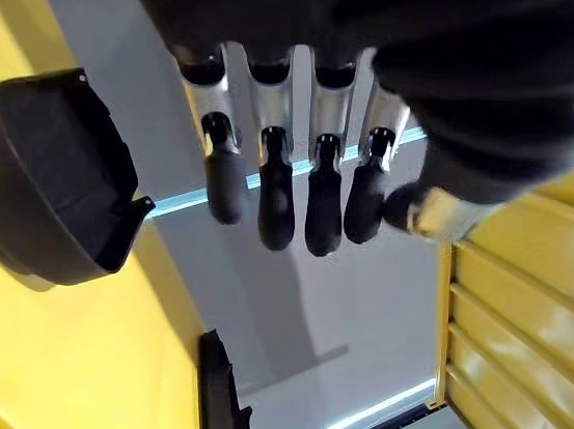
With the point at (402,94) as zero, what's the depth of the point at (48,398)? Approx. 131mm.
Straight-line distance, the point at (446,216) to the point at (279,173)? Approx. 74mm.
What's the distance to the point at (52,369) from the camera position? Approx. 208mm.
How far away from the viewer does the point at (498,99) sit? Approx. 52mm.
